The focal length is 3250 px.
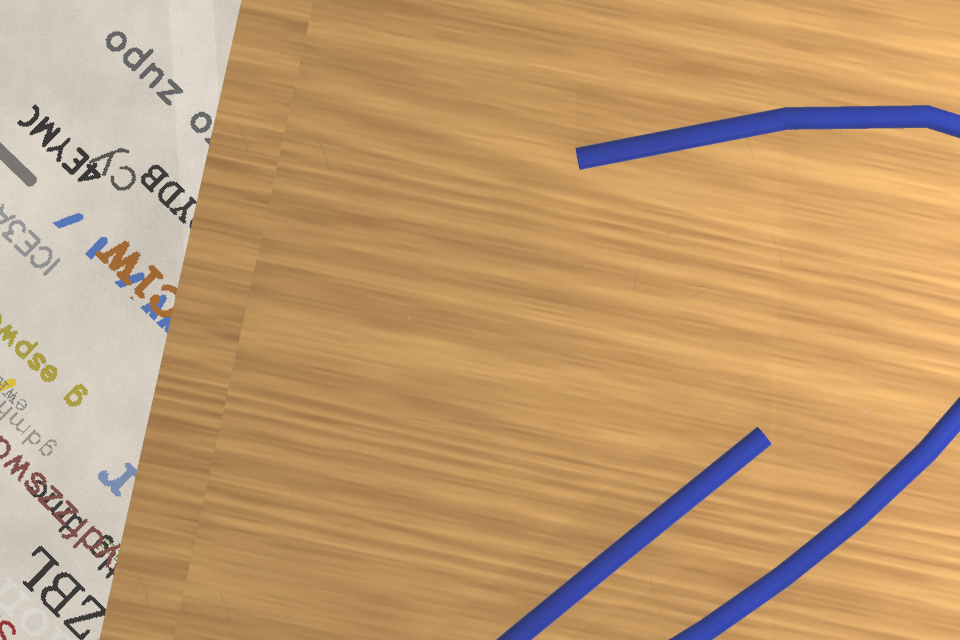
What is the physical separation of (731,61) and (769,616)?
0.12 m

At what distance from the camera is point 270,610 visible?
0.71 m

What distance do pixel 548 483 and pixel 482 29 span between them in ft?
0.34

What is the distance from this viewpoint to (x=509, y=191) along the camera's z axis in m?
0.72

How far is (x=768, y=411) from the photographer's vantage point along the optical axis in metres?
0.71

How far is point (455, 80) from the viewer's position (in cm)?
72.3

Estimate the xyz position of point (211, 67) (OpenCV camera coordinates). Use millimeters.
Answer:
(-102, -96, 1237)

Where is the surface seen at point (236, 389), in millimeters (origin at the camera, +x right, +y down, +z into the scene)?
(-54, 15, 717)

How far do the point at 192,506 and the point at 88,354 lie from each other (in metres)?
0.52

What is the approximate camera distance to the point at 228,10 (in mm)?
1239

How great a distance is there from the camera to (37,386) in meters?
1.23

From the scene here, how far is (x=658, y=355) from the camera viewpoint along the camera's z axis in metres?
0.71

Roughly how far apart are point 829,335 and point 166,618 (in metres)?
0.16

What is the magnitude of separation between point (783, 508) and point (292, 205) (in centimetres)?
12.7

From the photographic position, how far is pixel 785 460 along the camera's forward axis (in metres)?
0.71

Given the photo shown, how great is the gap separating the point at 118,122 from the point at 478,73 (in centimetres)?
53.1

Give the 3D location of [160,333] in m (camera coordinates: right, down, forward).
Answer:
(-0.121, 0.005, 1.226)

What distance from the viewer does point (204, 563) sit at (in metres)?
0.71
